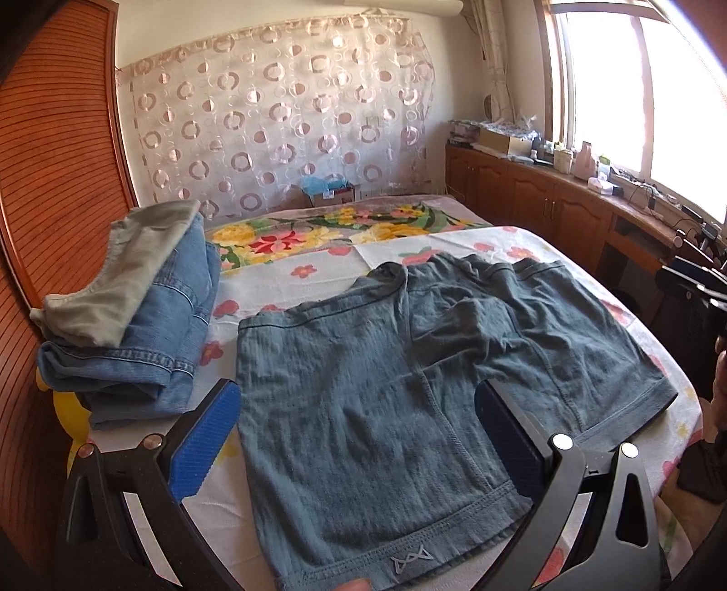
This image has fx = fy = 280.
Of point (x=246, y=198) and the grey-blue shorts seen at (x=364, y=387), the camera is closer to the grey-blue shorts seen at (x=364, y=387).
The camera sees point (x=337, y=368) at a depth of 9.0 inches.
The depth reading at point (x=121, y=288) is 6.8 inches.
